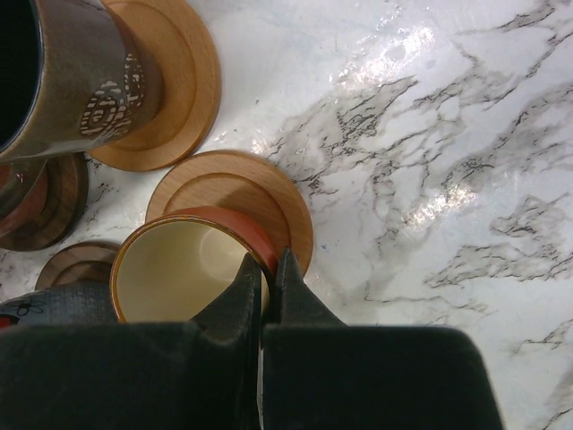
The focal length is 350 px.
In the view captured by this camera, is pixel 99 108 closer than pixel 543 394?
Yes

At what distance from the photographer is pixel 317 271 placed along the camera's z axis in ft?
0.61

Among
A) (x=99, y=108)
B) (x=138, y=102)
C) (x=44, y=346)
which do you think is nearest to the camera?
(x=44, y=346)

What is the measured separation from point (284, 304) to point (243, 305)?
0.034 ft

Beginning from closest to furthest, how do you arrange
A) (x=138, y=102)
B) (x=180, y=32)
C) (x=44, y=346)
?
(x=44, y=346) < (x=138, y=102) < (x=180, y=32)

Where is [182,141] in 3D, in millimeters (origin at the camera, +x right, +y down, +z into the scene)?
(-53, -38, 175)

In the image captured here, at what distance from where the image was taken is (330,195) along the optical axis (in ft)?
0.58

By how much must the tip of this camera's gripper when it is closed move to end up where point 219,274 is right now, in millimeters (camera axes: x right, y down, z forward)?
(-28, 9, 26)

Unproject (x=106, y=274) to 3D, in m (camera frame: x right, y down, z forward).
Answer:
(-0.103, 0.033, 0.197)

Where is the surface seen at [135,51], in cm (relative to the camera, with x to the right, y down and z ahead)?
(-6.0, -6.5, 13.6)

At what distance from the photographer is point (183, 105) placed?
17.1 centimetres

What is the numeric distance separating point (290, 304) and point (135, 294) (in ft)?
0.28

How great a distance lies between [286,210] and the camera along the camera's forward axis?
0.17 m

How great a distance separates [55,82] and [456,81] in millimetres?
156

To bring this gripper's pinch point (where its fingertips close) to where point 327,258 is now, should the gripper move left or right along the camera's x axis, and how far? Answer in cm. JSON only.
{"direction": "right", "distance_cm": 2.6}

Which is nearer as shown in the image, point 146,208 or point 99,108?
point 99,108

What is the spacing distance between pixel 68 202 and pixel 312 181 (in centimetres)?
13.3

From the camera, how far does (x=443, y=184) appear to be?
169mm

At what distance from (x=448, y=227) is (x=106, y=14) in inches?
6.66

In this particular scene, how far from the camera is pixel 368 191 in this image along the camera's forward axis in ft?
0.57

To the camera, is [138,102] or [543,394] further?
[543,394]

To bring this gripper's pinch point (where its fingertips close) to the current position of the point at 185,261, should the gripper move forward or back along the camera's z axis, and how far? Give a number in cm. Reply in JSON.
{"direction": "forward", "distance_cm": 1.9}

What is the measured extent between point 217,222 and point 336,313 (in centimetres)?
9.6

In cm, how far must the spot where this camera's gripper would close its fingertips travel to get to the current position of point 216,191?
5.4

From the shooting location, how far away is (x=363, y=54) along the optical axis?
0.531 ft

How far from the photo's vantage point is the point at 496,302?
177mm

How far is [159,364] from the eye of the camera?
0.03 m
